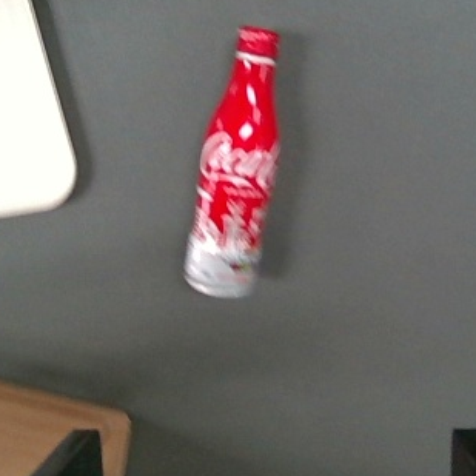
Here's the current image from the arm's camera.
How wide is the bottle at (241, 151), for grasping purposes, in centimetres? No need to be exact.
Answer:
Roughly 5 centimetres.
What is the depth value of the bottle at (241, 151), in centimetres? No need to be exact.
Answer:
Estimated at 40 centimetres.
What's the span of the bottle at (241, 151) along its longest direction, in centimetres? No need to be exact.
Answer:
19 centimetres end to end.
